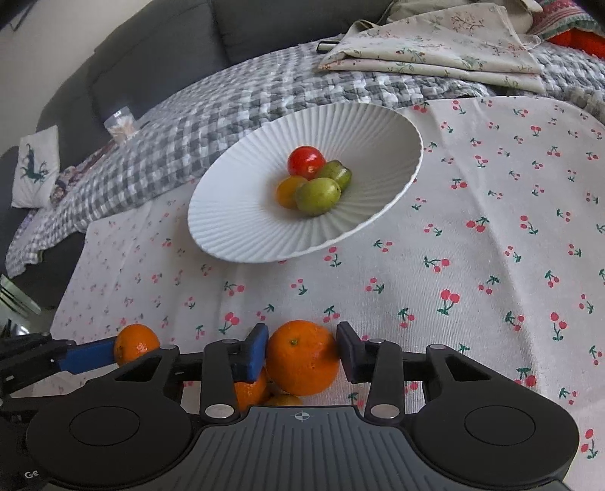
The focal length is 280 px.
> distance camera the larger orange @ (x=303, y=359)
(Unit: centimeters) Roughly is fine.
It's about 13 cm away.
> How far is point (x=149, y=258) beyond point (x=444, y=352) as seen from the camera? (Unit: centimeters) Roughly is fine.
That's about 22 cm.
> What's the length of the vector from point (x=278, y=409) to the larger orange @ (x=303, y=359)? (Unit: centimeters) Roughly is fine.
About 8 cm apart.
